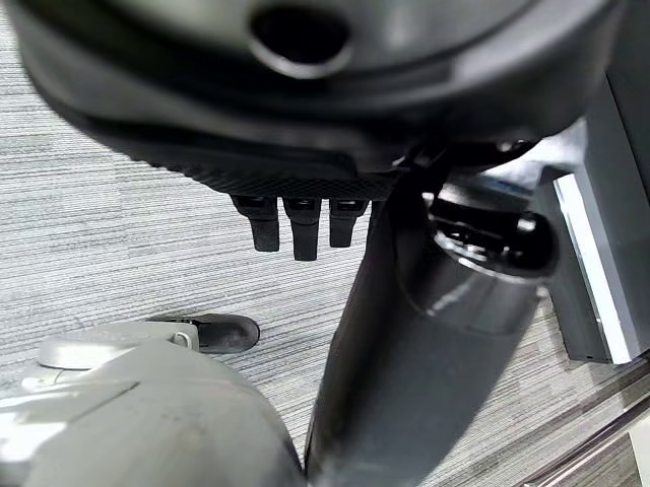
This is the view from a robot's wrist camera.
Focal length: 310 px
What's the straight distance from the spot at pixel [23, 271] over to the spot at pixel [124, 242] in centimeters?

14.5 centimeters

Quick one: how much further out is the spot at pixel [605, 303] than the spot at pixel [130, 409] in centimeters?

58.3 centimeters

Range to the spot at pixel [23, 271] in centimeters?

48.5 centimeters

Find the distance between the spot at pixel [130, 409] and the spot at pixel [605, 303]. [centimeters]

91.6 centimeters

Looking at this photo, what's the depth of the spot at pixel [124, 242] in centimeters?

53.7 centimeters

